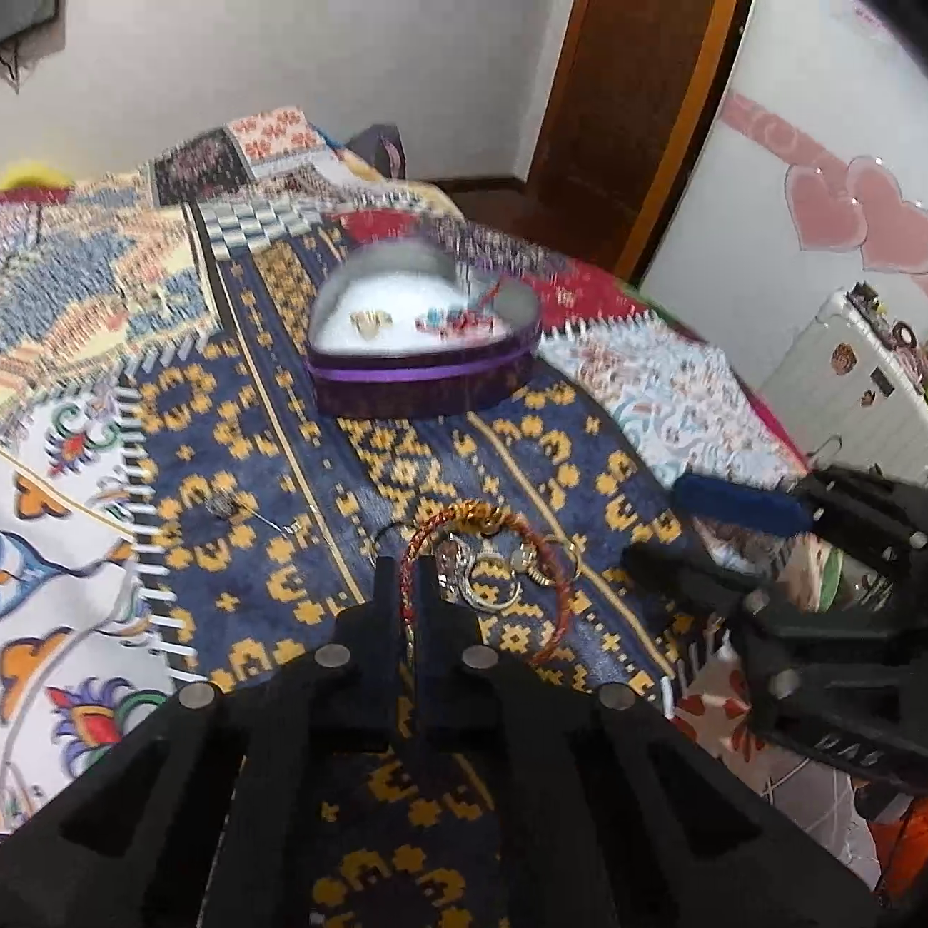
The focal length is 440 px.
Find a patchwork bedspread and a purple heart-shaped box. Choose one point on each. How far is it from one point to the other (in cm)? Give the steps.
Patchwork bedspread: pixel (92, 359), depth ~ 18.9 cm
Purple heart-shaped box: pixel (452, 375), depth ~ 15.9 cm
Offset in the image plane ~ 19.1 cm
Depth offset = 18.9 - 15.9 = 3.0 cm
Total distance = sqrt(offset in the image plane**2 + depth offset**2) = sqrt(19.1**2 + 3.0**2) = 19.3 cm
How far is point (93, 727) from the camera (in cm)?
8.0
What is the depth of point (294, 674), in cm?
7.1
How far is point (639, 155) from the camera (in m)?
1.24
